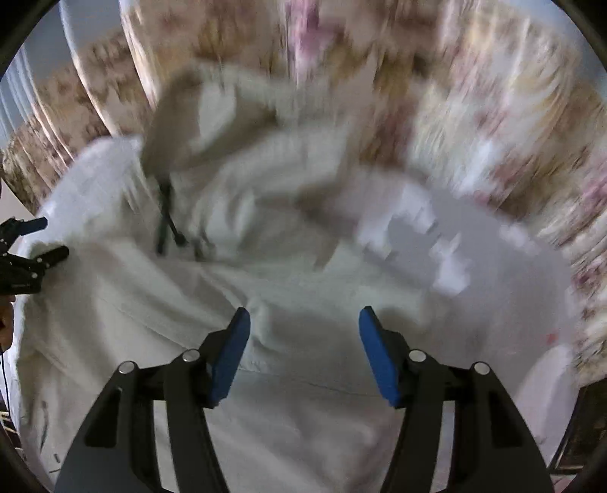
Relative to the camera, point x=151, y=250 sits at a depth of 17.1 cm.
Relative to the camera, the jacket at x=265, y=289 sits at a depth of 16.8 cm.
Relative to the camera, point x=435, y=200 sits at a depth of 22.3 cm.
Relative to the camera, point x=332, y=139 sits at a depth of 17.6 cm.
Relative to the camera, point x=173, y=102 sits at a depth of 21.3 cm.
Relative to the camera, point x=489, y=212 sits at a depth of 21.5 cm.
